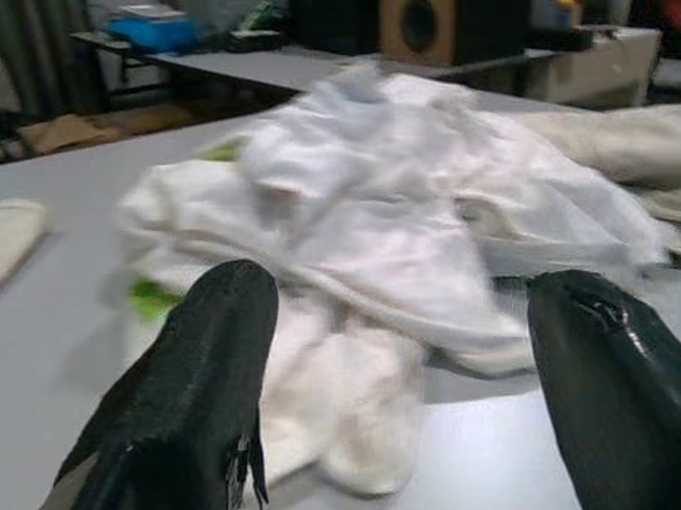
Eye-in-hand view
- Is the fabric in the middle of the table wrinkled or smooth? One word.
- Wrinkled
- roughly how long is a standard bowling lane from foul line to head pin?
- About 18 m (60 ft)
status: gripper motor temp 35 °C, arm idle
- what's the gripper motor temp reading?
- The gripper motor is at 35 °C.
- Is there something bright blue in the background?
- Yes, at the upper left.
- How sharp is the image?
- It's fairly blurry, with soft edges on the fabric and the background.
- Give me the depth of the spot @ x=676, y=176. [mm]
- approx. 406 millimeters
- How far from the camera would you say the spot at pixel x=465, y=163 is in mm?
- approx. 427 millimeters
